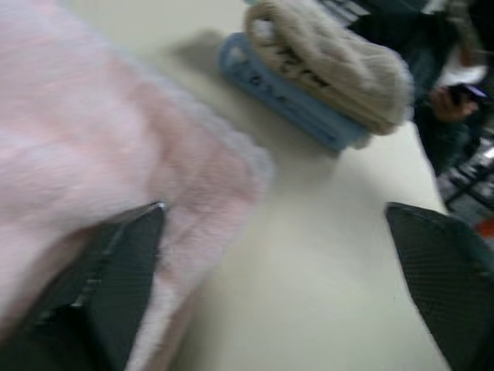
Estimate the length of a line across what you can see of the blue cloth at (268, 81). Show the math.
True size ~ 14.8 cm
Edge pixels: (222, 45), (350, 145)
Apparent size = sqrt((350 - 222)**2 + (145 - 45)**2) = 162 px
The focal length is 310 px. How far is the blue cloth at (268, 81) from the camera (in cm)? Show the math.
Distance from the camera = focal length * true size / apparent size = 310 * 14.8 / 162 = 28.3 cm
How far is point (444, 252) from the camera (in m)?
0.07
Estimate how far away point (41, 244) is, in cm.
7.1
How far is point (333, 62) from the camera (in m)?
0.23
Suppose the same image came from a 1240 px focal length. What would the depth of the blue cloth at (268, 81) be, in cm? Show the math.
Distance from the camera = focal length * true size / apparent size = 1240 * 14.8 / 162 = 113.3 cm
